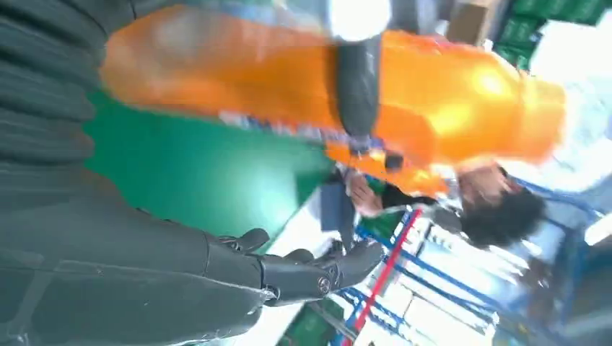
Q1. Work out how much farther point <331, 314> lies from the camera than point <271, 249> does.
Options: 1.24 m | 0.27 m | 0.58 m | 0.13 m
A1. 1.24 m

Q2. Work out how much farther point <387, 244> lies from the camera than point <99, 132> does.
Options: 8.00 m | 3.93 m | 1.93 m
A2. 1.93 m

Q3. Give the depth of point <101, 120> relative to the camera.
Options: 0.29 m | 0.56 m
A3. 0.29 m

